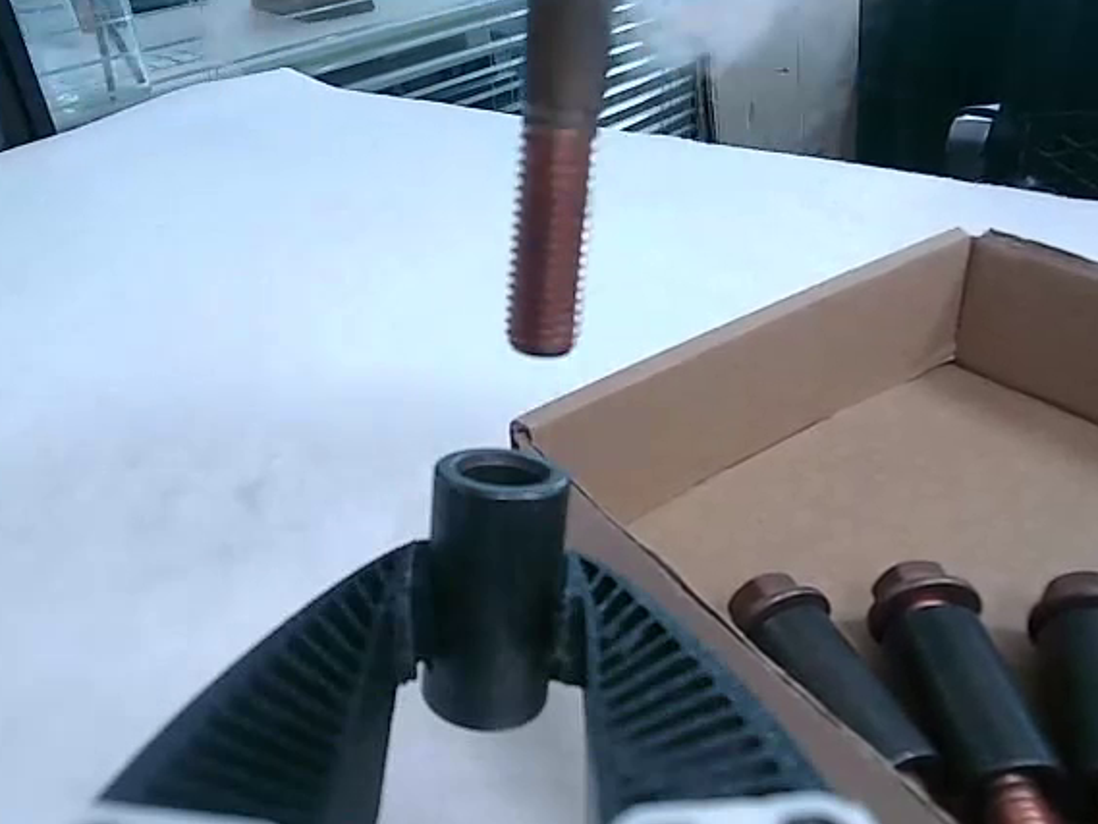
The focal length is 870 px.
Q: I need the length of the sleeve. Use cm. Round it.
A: about 4 centimeters
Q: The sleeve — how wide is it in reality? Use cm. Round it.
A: about 2 centimeters
